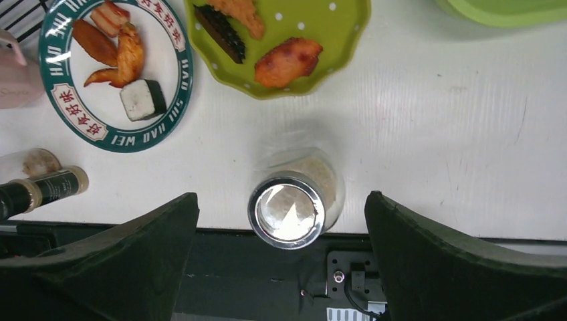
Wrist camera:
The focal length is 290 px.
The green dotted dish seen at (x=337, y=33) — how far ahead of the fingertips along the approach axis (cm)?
21.4

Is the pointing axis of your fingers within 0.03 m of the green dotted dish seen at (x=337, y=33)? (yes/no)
no

